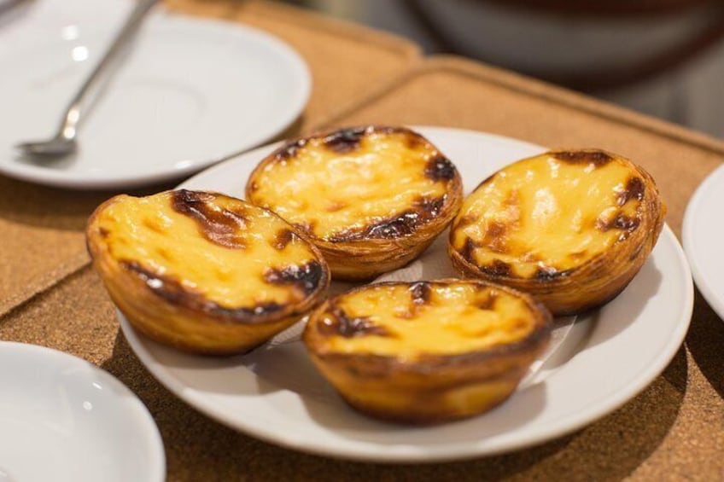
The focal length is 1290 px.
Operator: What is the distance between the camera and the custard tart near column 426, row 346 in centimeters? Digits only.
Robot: 39.0
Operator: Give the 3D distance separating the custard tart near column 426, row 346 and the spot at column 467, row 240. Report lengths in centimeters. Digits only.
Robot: 7.7
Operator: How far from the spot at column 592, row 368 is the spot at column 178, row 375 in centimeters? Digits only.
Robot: 13.2
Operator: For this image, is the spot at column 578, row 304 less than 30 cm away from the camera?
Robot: no
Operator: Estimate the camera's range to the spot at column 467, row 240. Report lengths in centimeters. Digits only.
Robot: 45.7
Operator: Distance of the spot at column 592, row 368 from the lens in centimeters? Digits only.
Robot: 41.4
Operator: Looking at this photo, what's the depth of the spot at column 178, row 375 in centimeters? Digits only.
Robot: 40.9
